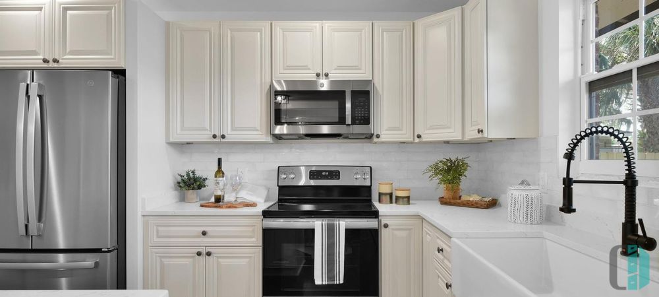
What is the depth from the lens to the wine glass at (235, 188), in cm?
271.4
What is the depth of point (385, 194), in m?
2.734
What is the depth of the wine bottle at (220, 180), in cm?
271.5
